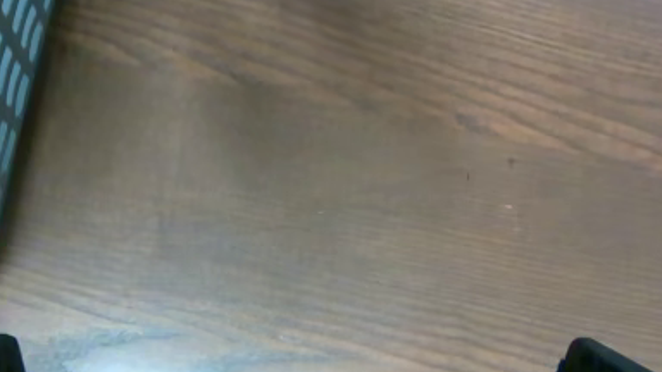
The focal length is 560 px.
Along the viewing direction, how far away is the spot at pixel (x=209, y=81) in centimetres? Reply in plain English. The image puts the spot at pixel (x=209, y=81) at a depth of 40.8 centimetres.
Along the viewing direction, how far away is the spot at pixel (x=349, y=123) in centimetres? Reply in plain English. The scene depth at the spot at pixel (x=349, y=123) is 42.4 centimetres.
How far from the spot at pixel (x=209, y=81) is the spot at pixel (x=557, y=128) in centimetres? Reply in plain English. A string stretched from the spot at pixel (x=557, y=128) to the spot at pixel (x=209, y=81) would measure 27.5 centimetres.
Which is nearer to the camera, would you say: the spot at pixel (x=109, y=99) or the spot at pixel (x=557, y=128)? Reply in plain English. Of the spot at pixel (x=109, y=99) and the spot at pixel (x=557, y=128), the camera is closer to the spot at pixel (x=109, y=99).
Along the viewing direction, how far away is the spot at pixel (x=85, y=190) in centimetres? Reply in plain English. The image puts the spot at pixel (x=85, y=190) at a depth of 37.9 centimetres.
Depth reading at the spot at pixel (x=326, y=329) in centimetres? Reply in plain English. The distance from the camera to the spot at pixel (x=326, y=329) is 39.7 centimetres.
